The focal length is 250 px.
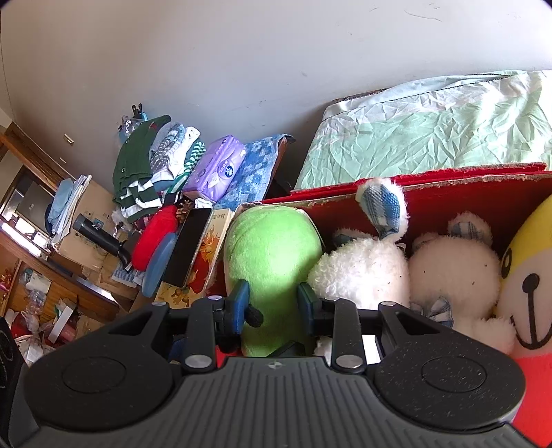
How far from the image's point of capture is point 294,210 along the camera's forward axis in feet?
0.592

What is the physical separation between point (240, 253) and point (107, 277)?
110.8 centimetres

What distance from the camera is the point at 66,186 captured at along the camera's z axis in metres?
0.901

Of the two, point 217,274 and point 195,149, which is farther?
point 195,149

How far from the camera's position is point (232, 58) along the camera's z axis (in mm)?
493

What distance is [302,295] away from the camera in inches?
5.19

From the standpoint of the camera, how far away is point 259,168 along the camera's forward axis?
51.7 cm

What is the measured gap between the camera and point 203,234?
464mm

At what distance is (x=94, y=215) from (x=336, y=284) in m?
1.127

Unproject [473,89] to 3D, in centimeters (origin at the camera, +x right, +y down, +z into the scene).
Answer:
(32.7, -22.5, 28.8)

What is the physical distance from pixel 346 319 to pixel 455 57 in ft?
1.633

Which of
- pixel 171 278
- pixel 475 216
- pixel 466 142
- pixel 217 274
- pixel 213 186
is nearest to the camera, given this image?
pixel 475 216

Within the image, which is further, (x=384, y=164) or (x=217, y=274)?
(x=384, y=164)

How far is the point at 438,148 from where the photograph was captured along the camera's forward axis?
0.940 ft

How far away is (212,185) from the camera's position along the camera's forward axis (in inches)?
20.48

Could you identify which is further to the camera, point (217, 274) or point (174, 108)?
point (174, 108)

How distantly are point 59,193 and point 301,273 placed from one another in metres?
1.247

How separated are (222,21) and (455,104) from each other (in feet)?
1.562

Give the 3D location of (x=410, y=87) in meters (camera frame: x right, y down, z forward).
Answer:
(0.241, -0.246, 0.369)

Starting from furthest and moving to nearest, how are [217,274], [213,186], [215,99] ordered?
[215,99]
[213,186]
[217,274]

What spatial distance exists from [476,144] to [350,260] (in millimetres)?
276

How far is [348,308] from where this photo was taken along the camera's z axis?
8.7cm

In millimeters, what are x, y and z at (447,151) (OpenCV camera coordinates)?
(226, -95, 274)
